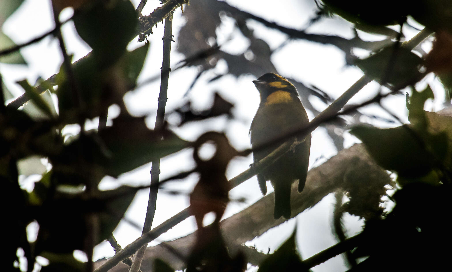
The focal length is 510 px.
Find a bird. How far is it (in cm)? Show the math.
Pixel: (275, 127)
Edge pixels: (275, 74), (286, 218)
Size in pixels = sqrt((286 - 275)^2 + (218 - 74)^2) = 144 px
True size: about 13.8 cm
Distance from the camera = focal length * true size / size in pixels = 510 * 13.8 / 144 = 48.9 cm
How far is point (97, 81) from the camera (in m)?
0.112
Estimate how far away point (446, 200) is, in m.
0.121
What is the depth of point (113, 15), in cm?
11.0
